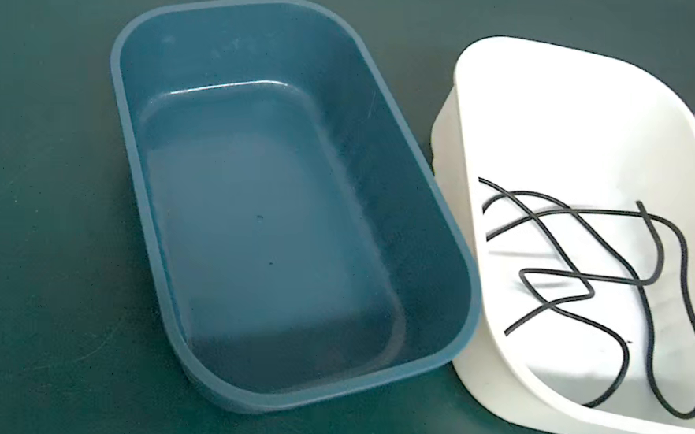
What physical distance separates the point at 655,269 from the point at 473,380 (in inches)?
6.47

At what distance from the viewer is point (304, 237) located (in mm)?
347

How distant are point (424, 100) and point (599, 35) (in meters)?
0.210

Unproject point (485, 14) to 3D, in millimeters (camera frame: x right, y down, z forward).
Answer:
(117, -172, 536)

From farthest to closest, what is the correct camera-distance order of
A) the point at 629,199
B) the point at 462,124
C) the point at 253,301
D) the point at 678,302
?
the point at 629,199, the point at 678,302, the point at 462,124, the point at 253,301

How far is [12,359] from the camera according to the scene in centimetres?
25.3

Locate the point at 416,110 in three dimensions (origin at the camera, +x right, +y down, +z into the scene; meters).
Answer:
(0.048, -0.078, 0.446)

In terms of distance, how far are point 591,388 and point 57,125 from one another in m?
0.375

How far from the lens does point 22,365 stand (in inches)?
9.96

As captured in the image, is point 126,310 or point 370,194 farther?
point 370,194

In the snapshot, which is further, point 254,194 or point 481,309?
point 254,194

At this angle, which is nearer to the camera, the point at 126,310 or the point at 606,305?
the point at 126,310

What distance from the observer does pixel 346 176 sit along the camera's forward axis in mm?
378

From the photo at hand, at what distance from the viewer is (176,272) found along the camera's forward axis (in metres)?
0.305

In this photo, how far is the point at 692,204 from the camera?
397 millimetres

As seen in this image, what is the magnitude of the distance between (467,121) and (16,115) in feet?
0.971

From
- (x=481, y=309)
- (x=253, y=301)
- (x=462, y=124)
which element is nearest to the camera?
(x=481, y=309)

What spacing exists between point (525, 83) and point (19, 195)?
14.28 inches

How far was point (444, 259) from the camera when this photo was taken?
31.0 centimetres

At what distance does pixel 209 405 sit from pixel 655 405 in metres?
0.269

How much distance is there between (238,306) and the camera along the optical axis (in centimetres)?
30.9

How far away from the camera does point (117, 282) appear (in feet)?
0.964

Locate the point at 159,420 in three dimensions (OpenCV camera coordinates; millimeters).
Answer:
(-100, 102, 266)
